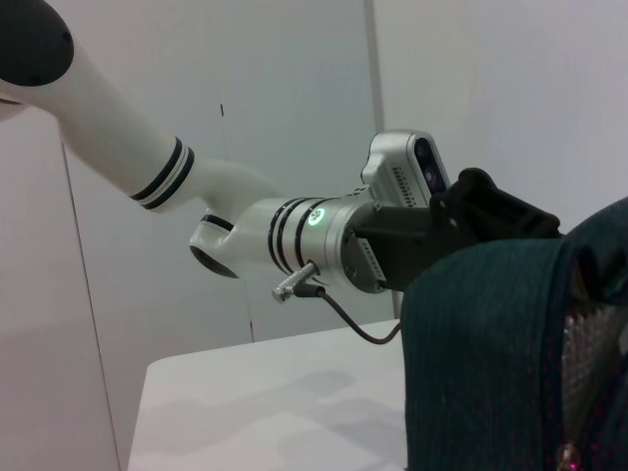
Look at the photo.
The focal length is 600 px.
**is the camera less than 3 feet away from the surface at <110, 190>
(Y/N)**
N

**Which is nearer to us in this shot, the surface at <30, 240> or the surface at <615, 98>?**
Of the surface at <30, 240> and the surface at <615, 98>, the one in front from the camera's view is the surface at <615, 98>.

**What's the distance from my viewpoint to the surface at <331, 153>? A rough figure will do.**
The camera is separated from the surface at <331, 153> by 5 feet.

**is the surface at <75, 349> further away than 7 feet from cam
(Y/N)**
N

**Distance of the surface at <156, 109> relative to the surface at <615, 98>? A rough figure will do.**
The distance from the surface at <615, 98> to the surface at <156, 109> is 3 feet.

